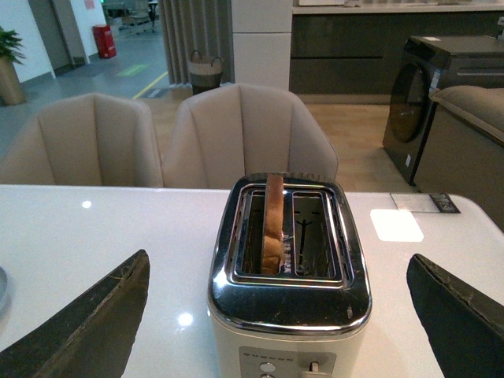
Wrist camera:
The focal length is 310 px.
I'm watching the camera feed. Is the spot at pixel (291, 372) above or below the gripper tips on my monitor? The spot at pixel (291, 372) appears below the gripper tips in the picture.
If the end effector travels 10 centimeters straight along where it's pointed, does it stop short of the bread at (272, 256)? Yes.
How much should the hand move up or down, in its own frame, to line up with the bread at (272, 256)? It's 14.5 centimeters down in the gripper's frame.
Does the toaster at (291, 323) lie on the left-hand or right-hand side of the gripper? Going by the photo, right.
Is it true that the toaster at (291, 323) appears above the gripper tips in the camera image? No.
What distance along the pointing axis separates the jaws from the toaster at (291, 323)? Roughly 9.2 centimeters.
